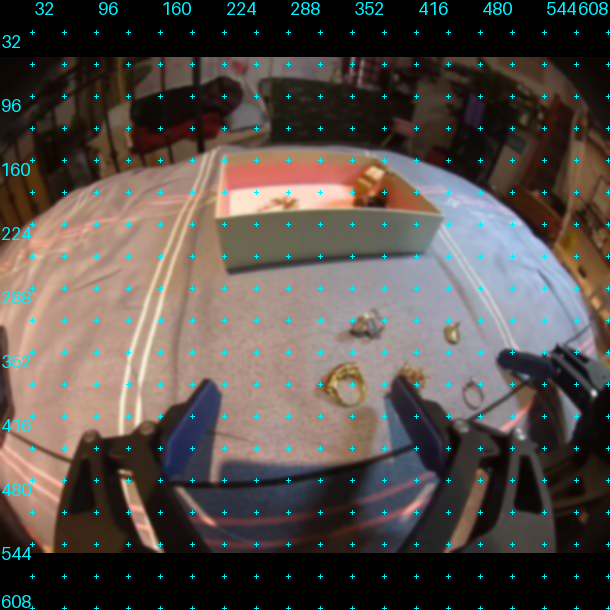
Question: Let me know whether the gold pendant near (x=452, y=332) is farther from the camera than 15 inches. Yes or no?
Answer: no

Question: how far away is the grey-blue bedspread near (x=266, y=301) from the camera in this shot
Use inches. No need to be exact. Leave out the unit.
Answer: 6

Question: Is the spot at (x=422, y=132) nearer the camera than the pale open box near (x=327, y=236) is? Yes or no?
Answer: no

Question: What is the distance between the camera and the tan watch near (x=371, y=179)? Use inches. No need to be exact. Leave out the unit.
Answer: 8

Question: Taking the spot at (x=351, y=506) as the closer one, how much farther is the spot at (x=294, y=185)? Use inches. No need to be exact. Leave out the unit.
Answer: 7

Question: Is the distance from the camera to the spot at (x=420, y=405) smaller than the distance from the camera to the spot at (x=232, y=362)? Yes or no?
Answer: yes

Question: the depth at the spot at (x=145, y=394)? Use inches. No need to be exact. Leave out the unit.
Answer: 5

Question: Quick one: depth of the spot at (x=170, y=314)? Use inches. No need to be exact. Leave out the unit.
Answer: 6

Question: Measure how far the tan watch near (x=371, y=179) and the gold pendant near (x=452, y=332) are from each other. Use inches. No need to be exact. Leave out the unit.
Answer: 7

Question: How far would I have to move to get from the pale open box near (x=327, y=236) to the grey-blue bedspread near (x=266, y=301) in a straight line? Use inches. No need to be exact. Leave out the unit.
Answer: 3

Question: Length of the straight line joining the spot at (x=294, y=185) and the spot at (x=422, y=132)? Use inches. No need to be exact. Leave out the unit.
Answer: 126

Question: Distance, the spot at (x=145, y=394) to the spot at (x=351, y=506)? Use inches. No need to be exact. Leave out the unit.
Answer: 5

